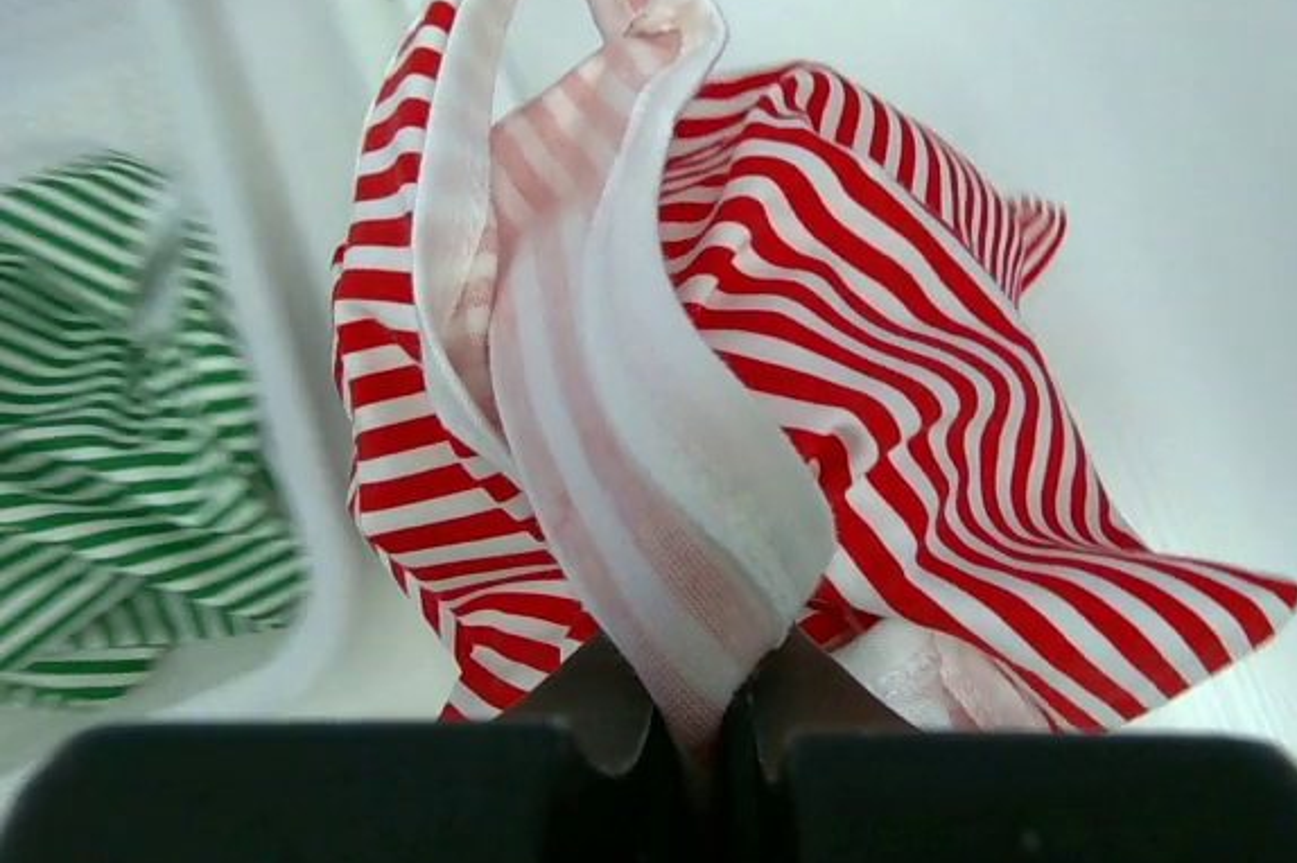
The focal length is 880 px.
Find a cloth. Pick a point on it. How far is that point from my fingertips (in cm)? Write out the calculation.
Where the fingertips would meet: pixel (715, 576), depth ~ 14.9 cm
Cloth: pixel (148, 538), depth ~ 30.4 cm
Ahead = object depth - fingertip depth = 30.4 - 14.9 = 15.5 cm
Right of the fingertips ~ -20.0 cm
Down from the fingertips ~ 0.7 cm
Total distance = sqrt(ahead**2 + right**2 + down**2) = sqrt(15.5**2 + (-20.0)**2 + 0.7**2) = 25.3 cm
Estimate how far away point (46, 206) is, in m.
0.303
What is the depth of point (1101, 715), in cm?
15.4
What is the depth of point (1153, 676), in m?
0.154
